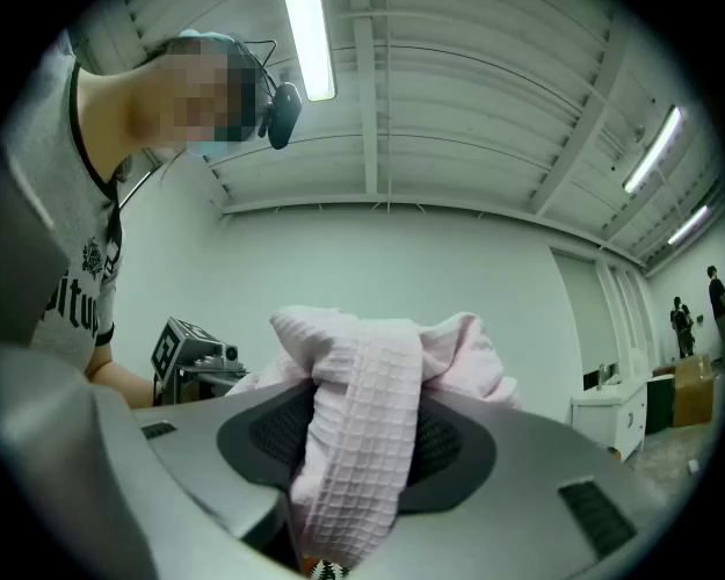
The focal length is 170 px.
depth to the point at (436, 227)	1.6 meters
the point at (290, 274) camera distance	1.5 meters
camera-to-point at (255, 230) distance	1.7 meters
the point at (216, 304) distance from lens	1.4 meters
nearer of the point at (225, 251) and the point at (363, 135)	the point at (363, 135)
camera depth of the point at (520, 333)	1.1 meters
